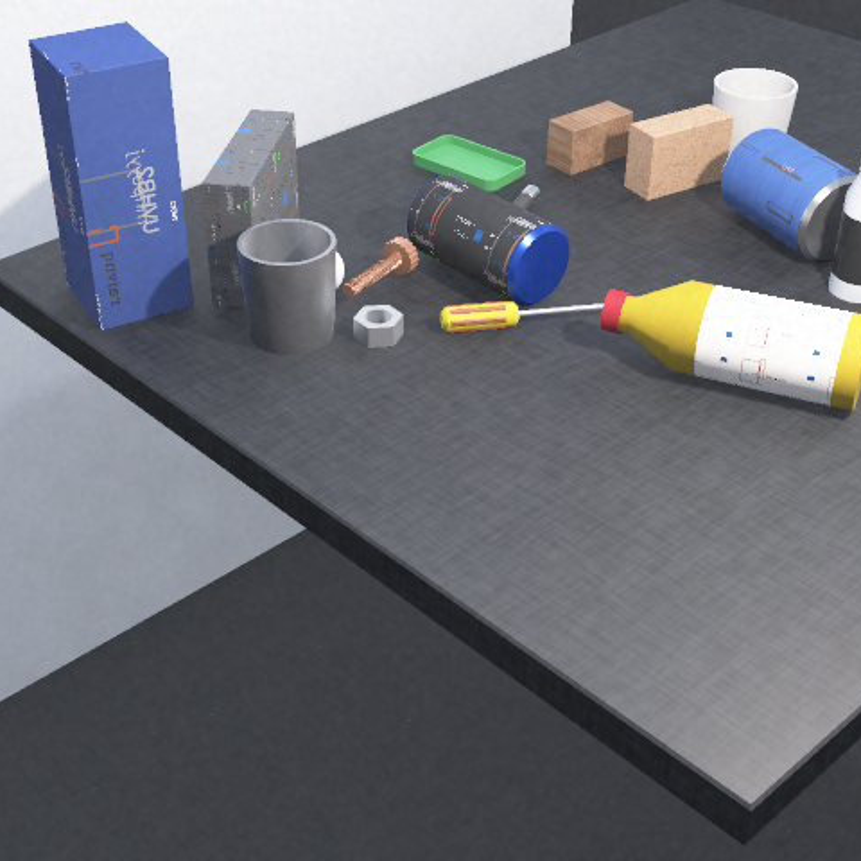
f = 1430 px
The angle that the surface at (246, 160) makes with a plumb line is 90 degrees.
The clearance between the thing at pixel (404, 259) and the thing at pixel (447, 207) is 0.8 centimeters.
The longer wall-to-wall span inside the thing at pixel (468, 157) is 9.2 centimeters.
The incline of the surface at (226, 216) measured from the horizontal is 90 degrees.
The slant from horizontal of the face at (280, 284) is 88 degrees.
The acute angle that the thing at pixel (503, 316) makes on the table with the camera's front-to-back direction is 80 degrees.
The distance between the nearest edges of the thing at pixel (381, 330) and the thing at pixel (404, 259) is 2.5 centimeters.
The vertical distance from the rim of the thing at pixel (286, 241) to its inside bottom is 7.4 centimeters.
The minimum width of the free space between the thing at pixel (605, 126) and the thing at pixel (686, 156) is 4.5 centimeters.
